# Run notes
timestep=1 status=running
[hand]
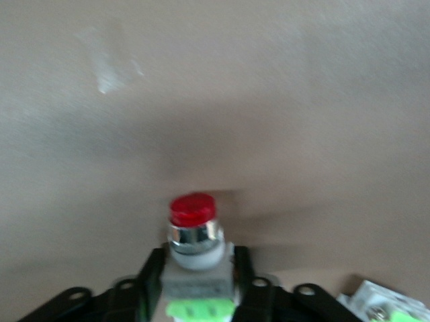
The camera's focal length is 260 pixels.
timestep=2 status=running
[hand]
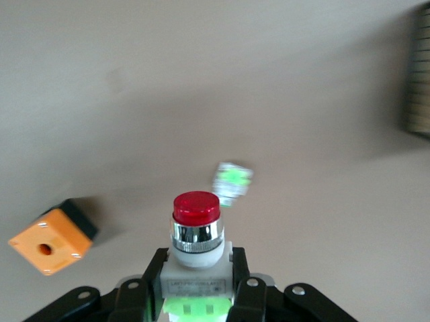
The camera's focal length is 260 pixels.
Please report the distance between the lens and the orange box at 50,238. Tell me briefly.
Roughly 36.5 cm from the viewpoint.

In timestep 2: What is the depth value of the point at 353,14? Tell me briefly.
Looks like 31.3 cm.

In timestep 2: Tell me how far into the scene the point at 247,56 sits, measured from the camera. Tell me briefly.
33.2 cm or so.

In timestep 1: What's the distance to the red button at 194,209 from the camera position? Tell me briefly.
Its depth is about 12.7 cm.

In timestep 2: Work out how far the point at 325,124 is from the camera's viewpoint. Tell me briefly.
Its depth is about 36.4 cm.

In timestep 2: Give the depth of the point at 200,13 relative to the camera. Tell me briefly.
The depth is 31.3 cm.

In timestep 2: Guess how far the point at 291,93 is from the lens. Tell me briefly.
Approximately 34.8 cm.

